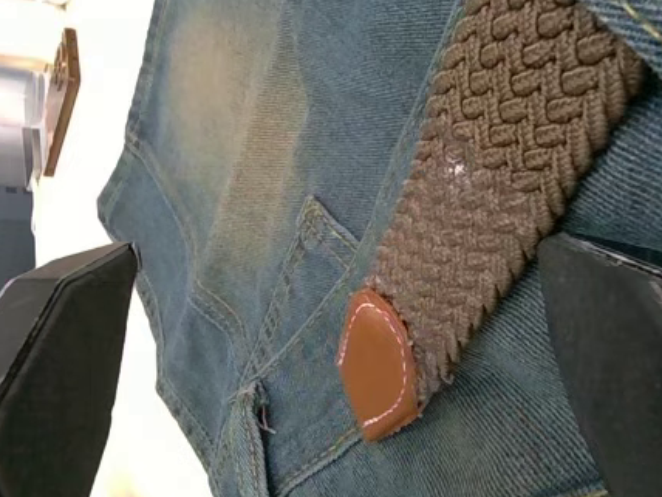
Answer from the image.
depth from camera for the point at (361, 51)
About 152 millimetres
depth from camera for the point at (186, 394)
About 266 millimetres
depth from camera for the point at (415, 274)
About 122 millimetres
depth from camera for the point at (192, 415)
About 260 millimetres
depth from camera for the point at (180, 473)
About 278 millimetres
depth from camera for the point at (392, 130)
About 146 millimetres
